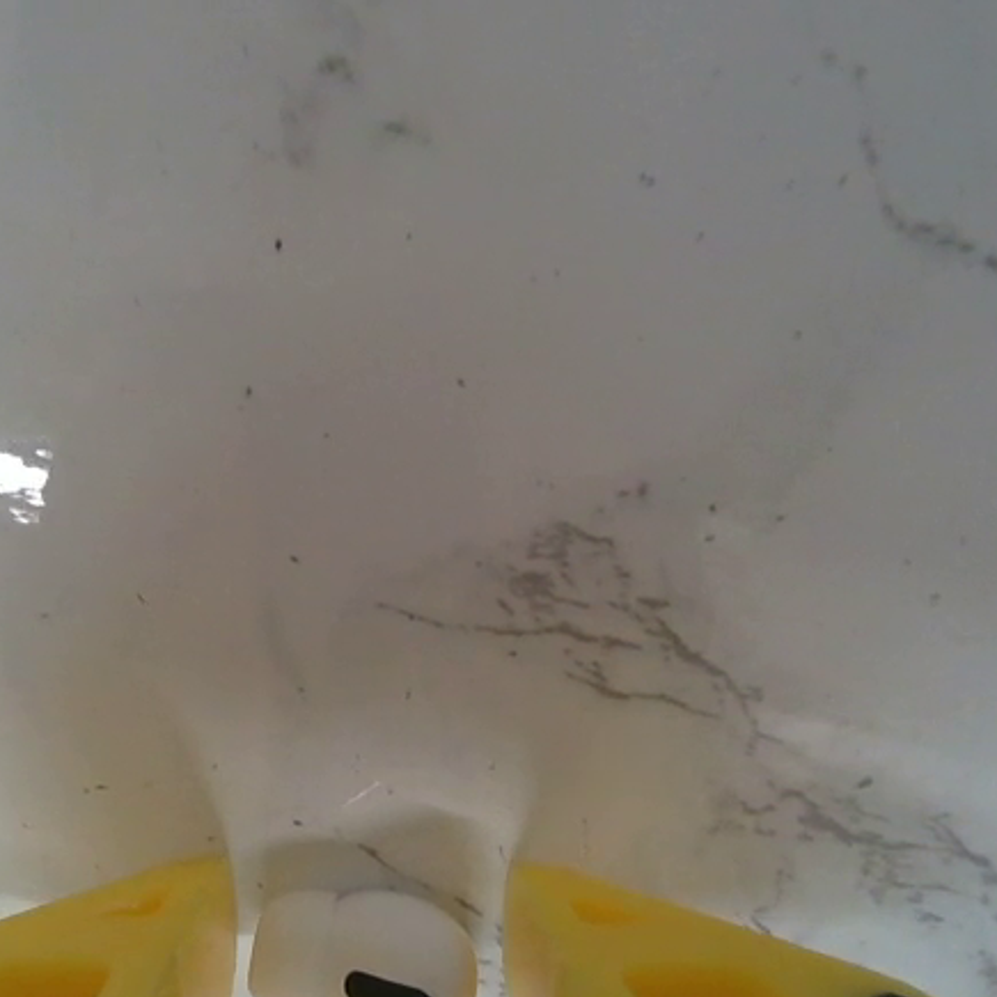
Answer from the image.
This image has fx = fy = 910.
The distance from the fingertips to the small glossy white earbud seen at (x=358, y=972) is 0.5 in.
